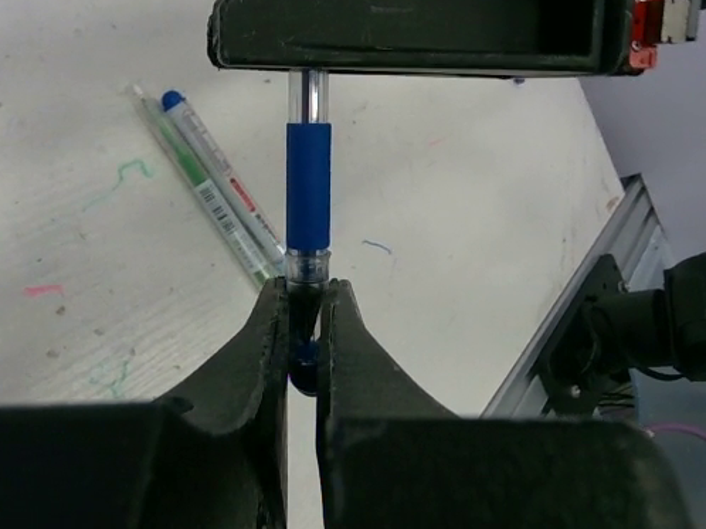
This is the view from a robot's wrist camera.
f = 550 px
measured depth of the blue grip at (306,138): 12.0 cm
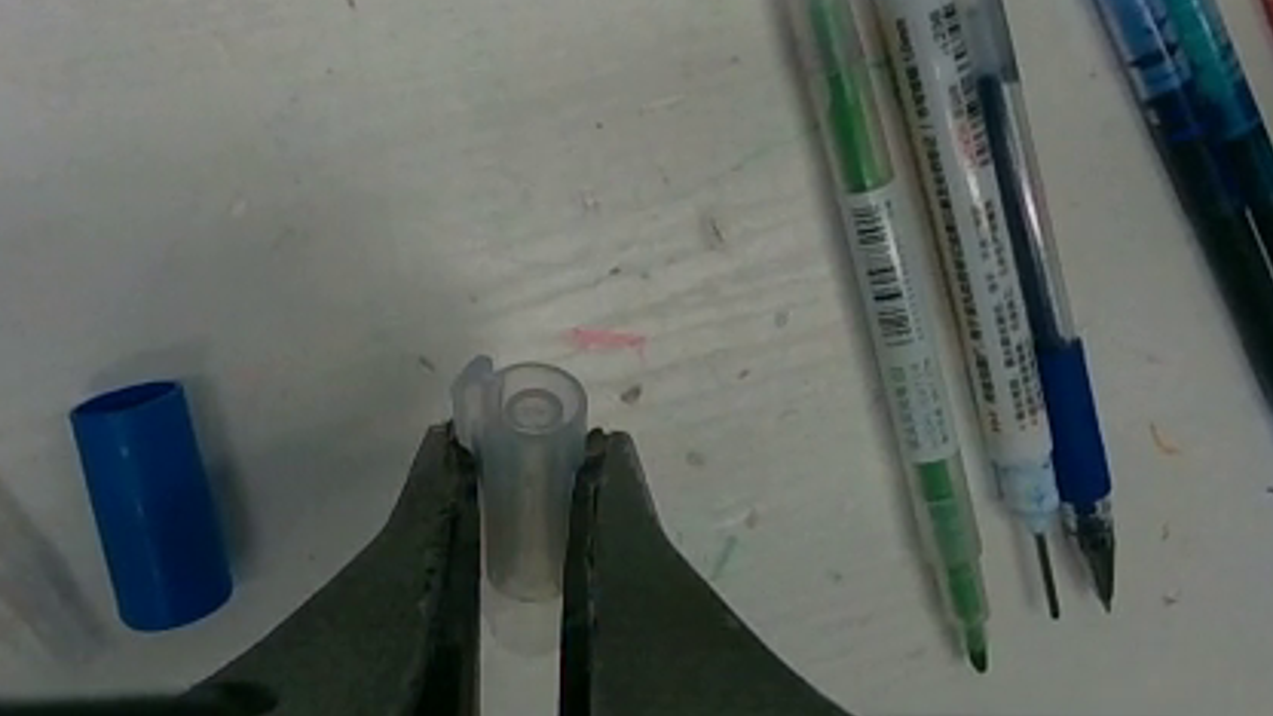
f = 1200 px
measured depth of the blue cap at (142,469): 15.6 cm
